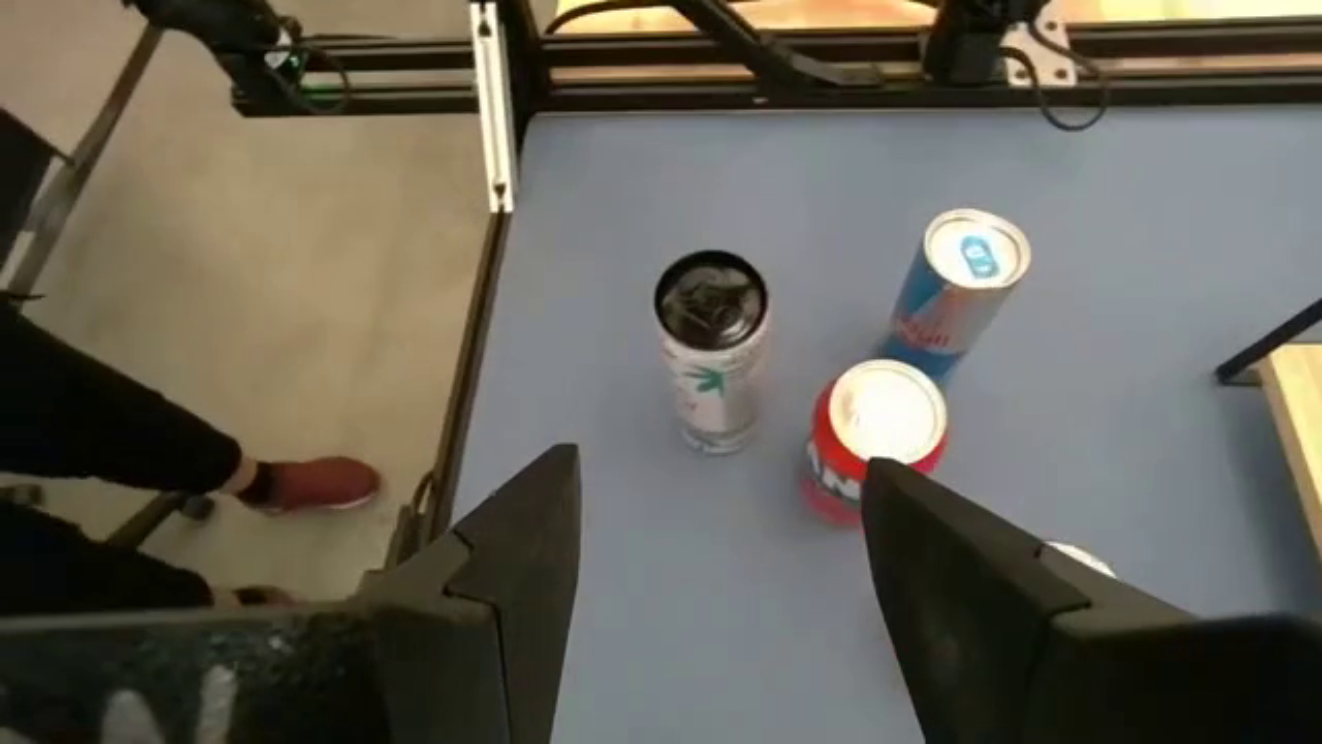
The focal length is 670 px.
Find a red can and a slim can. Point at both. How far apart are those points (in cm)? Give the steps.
Red can: pixel (878, 412), depth ≈ 32.1 cm
Slim can: pixel (713, 302), depth ≈ 31.9 cm
Offset across the image ≈ 9.5 cm
Depth offset = 32.1 − 31.9 = 0.2 cm
Total distance = √(offset across the image² + depth offset²) = √(9.5² + 0.2²) = 9.5 cm
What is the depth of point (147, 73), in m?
2.01
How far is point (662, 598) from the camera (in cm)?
41.3
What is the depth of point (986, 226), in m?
0.34
